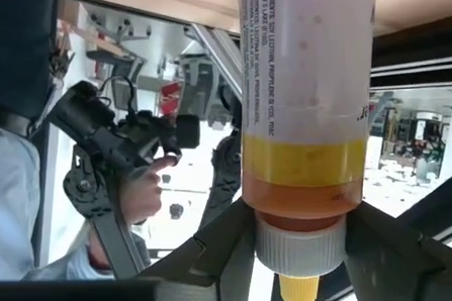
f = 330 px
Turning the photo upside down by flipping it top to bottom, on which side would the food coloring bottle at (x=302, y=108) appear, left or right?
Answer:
Right
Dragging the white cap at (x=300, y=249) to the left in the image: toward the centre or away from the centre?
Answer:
Toward the centre
